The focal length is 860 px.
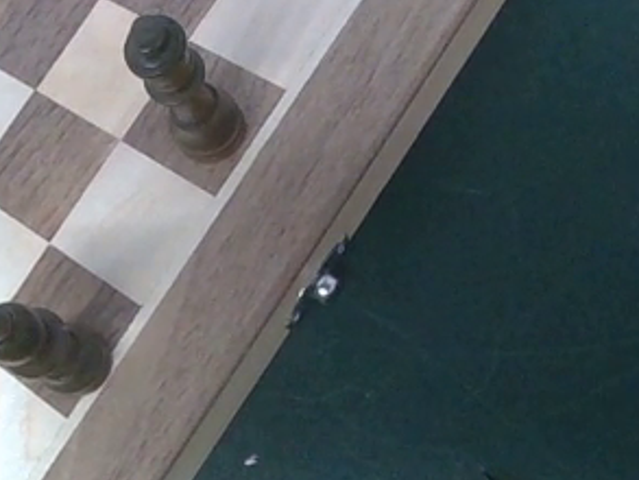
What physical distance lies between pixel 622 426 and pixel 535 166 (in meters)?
0.062

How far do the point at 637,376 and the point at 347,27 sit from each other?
102 mm

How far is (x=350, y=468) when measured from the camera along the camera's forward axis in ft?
0.662

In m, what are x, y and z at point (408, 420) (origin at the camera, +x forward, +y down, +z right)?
(0.203, 0.041, 0.020)

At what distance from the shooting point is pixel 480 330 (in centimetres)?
20.6

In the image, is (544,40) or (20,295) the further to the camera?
(544,40)

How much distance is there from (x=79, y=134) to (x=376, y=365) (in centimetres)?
9.2

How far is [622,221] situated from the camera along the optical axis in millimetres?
208

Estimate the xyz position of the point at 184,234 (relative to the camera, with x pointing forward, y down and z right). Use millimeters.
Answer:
(198, -1, -32)

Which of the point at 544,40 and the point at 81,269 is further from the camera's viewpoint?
the point at 544,40

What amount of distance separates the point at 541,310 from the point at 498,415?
2.6 centimetres

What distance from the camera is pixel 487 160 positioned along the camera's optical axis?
8.54 inches

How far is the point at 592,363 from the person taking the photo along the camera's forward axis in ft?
0.658

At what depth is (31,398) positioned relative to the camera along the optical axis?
0.631ft

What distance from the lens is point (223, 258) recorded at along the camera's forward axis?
19.5 cm

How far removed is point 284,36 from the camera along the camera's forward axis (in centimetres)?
20.8

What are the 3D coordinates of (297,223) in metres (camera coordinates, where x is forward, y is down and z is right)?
(0.194, -0.004, -0.005)

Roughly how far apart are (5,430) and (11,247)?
4.4cm

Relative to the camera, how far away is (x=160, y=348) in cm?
19.1

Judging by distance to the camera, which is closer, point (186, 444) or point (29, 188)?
point (186, 444)

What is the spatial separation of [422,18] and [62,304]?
108 mm
